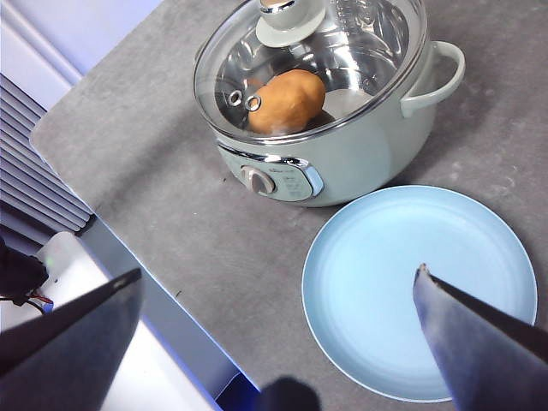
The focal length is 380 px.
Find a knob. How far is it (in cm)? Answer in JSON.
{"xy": [258, 181], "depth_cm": 38.8}
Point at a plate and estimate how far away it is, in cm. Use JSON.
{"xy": [364, 257], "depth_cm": 39.9}
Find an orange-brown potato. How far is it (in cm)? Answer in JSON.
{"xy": [294, 96], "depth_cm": 40.6}
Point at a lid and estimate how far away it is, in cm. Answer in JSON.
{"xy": [364, 47], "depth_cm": 44.8}
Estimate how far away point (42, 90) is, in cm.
132.4
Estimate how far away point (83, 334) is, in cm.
9.4
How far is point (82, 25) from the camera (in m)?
1.301
